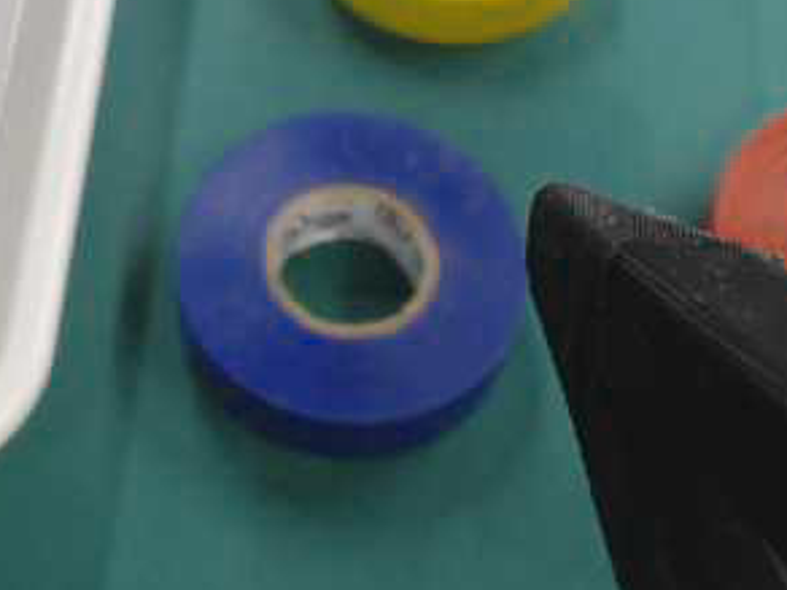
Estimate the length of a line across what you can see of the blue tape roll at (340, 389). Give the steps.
Real size ≈ 7.6 cm
Edges: (351, 114), (351, 453)
Size in the image = 453 - 114 = 339 px
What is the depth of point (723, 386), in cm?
11.1
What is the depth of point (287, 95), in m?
0.406
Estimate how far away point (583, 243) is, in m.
0.142
